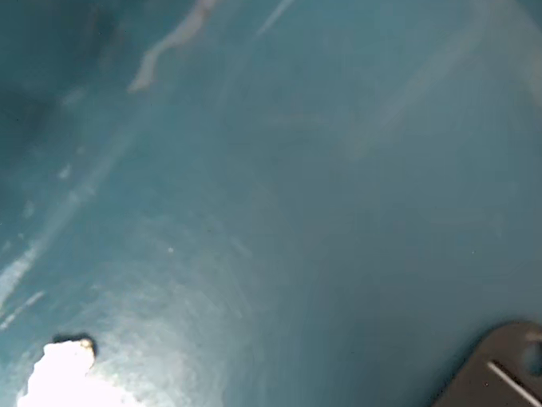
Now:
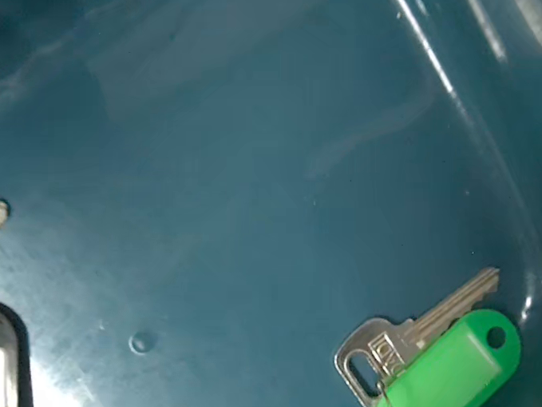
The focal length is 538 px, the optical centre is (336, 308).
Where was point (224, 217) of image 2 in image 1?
[377, 283]
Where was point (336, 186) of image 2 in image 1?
[523, 201]
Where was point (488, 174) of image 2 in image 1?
out of view
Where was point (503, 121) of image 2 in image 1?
out of view
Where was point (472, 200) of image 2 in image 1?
out of view
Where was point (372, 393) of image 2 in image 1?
out of view
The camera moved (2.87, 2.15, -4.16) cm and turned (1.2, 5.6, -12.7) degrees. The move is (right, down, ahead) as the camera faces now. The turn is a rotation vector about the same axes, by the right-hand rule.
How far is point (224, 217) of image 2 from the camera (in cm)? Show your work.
Same point in image 1: (377, 283)
Lens distortion: small, but non-square pixels can throw off triangulation
Depth ≈ 14.6 cm
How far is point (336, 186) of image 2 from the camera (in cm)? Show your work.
Same point in image 1: (523, 201)
Lens distortion: small, but non-square pixels can throw off triangulation
Depth ≈ 14.8 cm
